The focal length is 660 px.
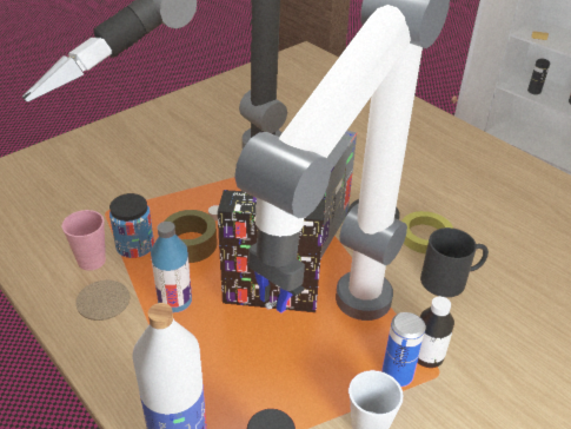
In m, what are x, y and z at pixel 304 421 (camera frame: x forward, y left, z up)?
(1.053, -0.030, -0.331)

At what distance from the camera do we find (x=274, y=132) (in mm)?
1605

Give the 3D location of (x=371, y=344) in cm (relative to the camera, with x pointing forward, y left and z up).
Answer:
(117.7, -15.3, -23.1)

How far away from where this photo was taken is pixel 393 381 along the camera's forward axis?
101.1cm

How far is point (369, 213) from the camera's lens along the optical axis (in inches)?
42.70

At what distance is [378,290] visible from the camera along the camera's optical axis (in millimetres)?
1205

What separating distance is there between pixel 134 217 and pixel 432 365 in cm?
61.2

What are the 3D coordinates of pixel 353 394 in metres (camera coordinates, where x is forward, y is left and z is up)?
(1.022, -0.106, -0.278)

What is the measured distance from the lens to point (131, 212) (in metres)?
1.263

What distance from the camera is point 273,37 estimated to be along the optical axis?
143.5 centimetres

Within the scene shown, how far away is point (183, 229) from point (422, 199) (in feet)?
1.772

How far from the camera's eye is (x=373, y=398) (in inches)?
41.40

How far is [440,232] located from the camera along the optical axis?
1274 mm

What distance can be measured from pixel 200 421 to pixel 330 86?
50.0cm

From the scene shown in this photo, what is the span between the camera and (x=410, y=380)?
43.43 inches
